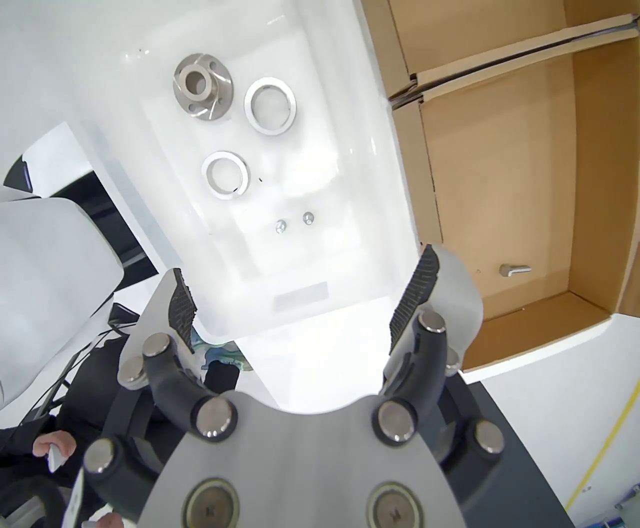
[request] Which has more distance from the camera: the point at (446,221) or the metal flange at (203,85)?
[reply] The point at (446,221)
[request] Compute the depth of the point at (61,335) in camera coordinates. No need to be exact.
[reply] Around 261 millimetres
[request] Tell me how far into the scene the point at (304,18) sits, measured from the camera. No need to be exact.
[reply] Around 205 millimetres
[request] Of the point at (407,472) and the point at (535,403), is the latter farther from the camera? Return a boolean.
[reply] True
